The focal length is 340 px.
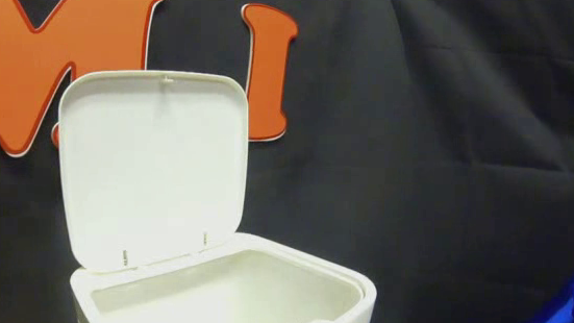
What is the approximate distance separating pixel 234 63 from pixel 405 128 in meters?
0.377

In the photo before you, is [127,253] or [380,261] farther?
[380,261]

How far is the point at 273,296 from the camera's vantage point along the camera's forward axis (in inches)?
12.44

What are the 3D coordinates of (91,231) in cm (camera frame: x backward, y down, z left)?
(-23.7, 6.5, 16.2)

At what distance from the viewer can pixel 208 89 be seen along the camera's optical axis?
0.310m

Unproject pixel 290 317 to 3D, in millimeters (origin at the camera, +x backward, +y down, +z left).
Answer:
(-302, 172, -13)

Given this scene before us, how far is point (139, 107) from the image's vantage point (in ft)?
0.849

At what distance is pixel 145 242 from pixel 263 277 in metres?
0.128

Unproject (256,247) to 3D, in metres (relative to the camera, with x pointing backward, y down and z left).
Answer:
(-0.335, 0.100, 0.029)

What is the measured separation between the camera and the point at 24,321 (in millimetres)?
322

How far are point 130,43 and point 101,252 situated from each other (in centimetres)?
30.6

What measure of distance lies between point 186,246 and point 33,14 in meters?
0.357

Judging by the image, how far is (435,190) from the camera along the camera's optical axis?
0.620 metres

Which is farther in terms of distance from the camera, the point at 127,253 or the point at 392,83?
the point at 392,83

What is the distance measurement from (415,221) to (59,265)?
632 mm

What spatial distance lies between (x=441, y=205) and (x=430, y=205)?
0.022 m

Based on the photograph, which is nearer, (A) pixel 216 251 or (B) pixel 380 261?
(A) pixel 216 251

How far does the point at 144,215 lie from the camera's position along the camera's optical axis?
27.8cm

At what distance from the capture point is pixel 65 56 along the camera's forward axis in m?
0.316

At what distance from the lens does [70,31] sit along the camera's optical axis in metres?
0.315

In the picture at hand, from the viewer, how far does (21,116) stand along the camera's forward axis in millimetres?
289
